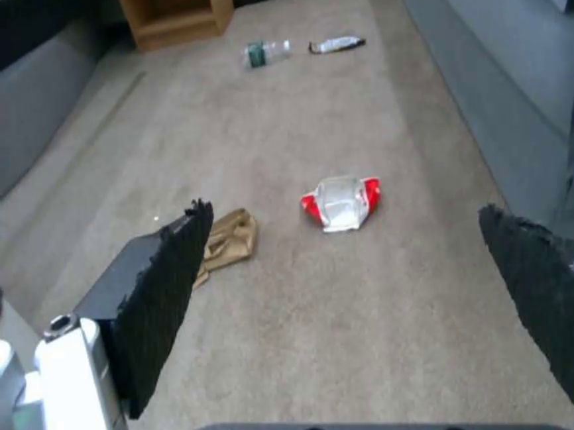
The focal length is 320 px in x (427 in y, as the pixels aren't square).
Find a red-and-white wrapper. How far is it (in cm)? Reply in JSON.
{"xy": [341, 203], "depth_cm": 61.7}
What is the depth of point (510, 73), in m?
0.482
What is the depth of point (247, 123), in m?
0.932
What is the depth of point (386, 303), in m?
0.512
